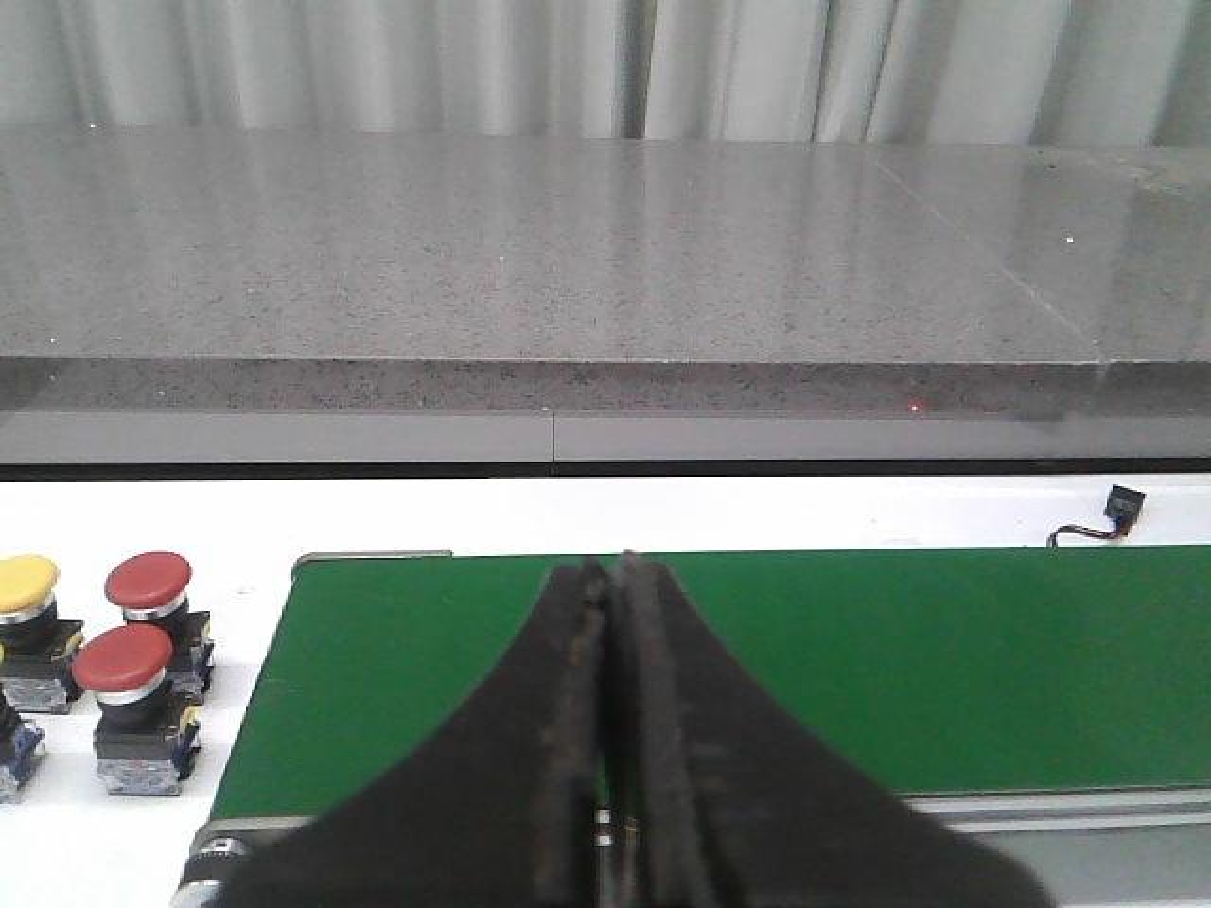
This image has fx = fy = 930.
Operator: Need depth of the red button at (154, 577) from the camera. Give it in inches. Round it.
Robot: The depth is 17 in.
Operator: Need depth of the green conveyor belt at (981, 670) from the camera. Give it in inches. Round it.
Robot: The depth is 16 in.
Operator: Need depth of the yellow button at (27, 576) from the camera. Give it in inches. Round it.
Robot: The depth is 17 in.
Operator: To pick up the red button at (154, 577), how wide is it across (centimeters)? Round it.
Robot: About 4 cm.
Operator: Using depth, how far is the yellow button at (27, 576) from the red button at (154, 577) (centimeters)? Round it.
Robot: 6 cm
